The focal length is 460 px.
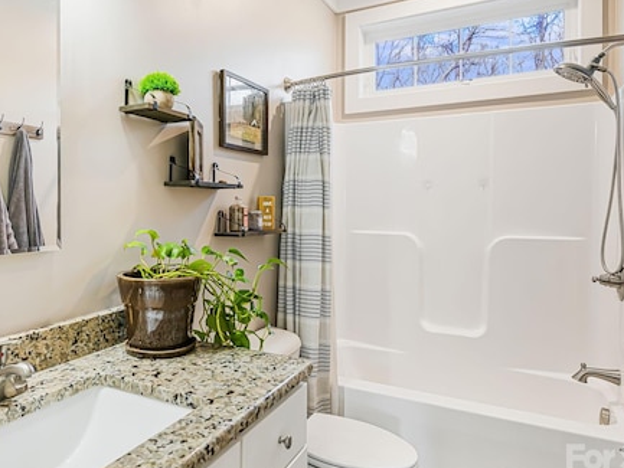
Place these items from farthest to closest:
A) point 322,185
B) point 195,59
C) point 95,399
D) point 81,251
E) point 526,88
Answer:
1. point 526,88
2. point 322,185
3. point 195,59
4. point 81,251
5. point 95,399

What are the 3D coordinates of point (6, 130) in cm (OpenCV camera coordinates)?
(-72, -24, 98)

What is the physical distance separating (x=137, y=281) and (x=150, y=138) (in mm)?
516

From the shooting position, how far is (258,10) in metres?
2.04

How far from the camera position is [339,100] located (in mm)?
2980

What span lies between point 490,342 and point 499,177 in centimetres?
90

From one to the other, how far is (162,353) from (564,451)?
62.5 inches

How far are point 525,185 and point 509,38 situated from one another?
894mm

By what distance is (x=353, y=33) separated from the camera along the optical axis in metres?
2.93

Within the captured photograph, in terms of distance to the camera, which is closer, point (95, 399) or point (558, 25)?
point (95, 399)

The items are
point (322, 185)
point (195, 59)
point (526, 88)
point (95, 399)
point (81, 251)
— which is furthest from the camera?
point (526, 88)

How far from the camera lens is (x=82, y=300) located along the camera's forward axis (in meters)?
1.20

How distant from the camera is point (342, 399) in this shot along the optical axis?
2.19 metres

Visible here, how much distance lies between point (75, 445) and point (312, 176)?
5.09 feet

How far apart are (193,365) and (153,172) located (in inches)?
25.7

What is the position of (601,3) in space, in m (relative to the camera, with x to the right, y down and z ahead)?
(1.46, -1.18, 2.51)

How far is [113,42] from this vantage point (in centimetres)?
126

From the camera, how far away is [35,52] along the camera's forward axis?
104 centimetres

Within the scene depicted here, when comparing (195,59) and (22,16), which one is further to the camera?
(195,59)

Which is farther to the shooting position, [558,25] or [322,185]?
[558,25]

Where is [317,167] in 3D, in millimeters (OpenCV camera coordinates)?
(19, -322, 2216)

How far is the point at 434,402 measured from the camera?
2047 millimetres

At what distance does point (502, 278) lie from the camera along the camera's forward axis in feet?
8.69
